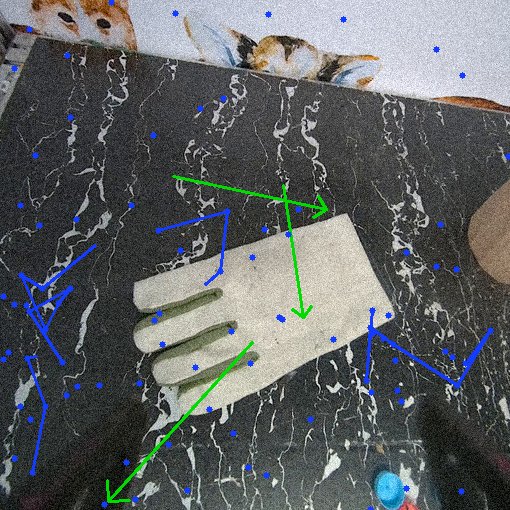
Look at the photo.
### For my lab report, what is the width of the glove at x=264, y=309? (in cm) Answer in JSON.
{"answer_cm": 13.6}

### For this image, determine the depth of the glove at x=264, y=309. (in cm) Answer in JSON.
{"answer_cm": 29.6}

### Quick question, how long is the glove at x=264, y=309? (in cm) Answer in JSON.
{"answer_cm": 24.0}

